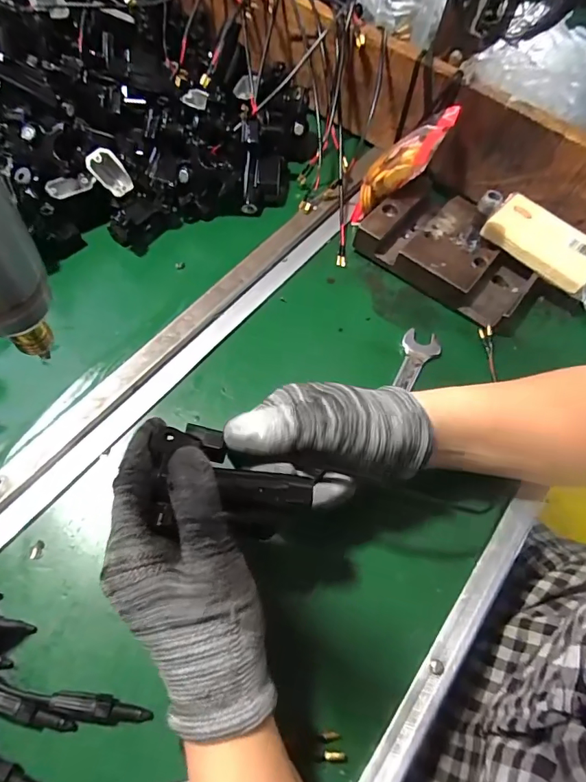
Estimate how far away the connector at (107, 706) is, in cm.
24.4
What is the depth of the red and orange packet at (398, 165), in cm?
40.2
